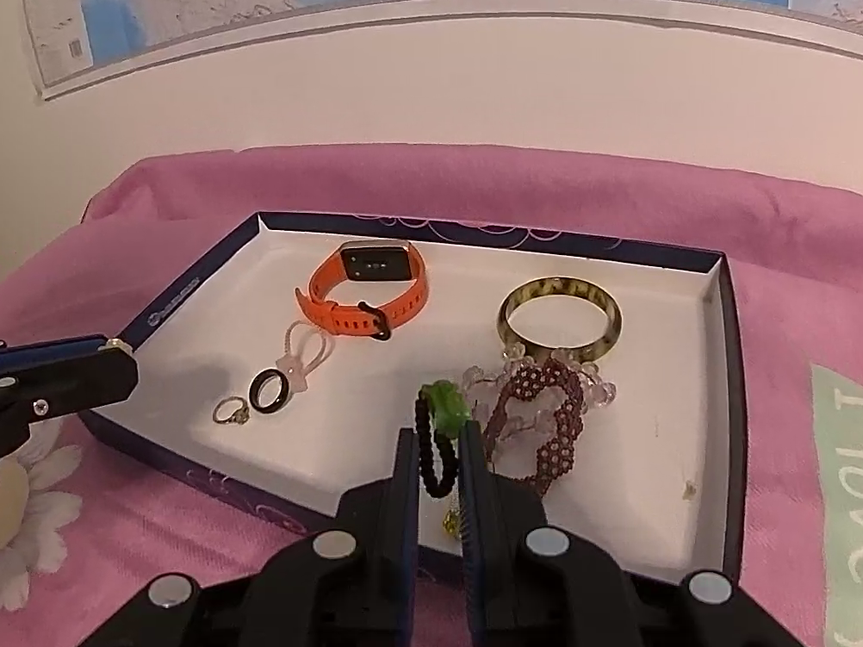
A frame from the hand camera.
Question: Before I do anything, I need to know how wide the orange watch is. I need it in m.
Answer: 0.07

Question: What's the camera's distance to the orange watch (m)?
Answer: 0.30

